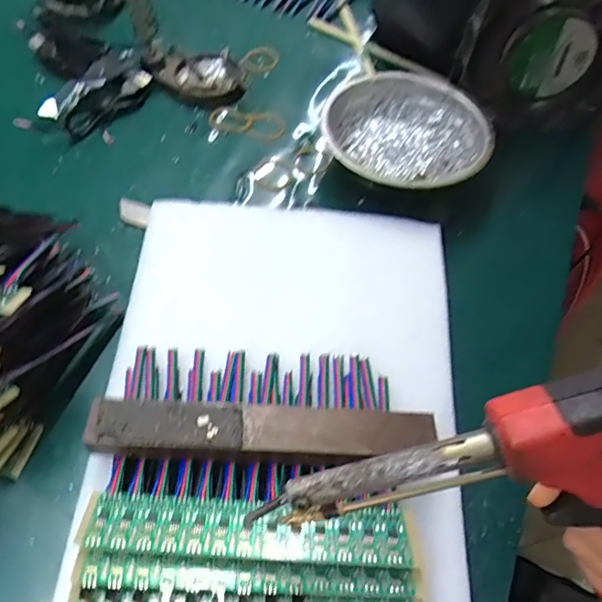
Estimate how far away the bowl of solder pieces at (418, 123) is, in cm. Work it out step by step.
Edge pixels: (321, 119), (494, 143)
True span ≈ 14.0 cm
Span in the image = sqrt((494 - 321)^2 + (143 - 119)^2) = 175 px
Focal length ≈ 520 px
Distance from the camera = focal length * true span / span in the image = 520 * 14.0 / 175 = 41.6 cm
